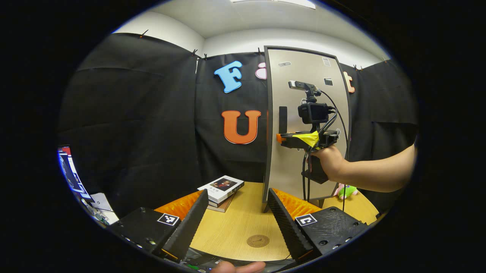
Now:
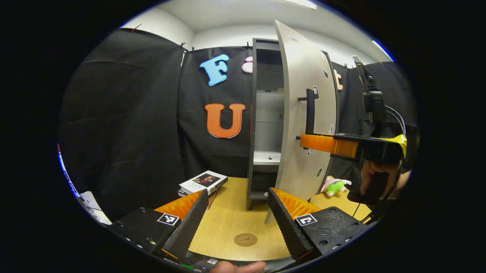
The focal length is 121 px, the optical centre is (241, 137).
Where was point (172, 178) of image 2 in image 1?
[189, 183]
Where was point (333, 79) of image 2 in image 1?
[344, 81]
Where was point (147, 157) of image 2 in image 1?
[165, 161]
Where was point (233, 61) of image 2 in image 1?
[246, 67]
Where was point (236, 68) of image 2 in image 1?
[250, 75]
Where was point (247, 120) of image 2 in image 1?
[263, 127]
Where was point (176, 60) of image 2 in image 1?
[190, 67]
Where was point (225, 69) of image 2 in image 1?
[239, 76]
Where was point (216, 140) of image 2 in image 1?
[234, 146]
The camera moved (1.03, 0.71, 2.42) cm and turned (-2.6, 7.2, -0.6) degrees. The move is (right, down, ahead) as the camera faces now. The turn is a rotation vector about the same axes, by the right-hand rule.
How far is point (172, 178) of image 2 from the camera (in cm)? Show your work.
Same point in image 1: (189, 183)
Lens distortion: too large to triangulate
Depth by eye: about 77.8 cm
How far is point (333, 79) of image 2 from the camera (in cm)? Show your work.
Same point in image 1: (344, 81)
Lens distortion: too large to triangulate
Depth by eye: about 35.7 cm
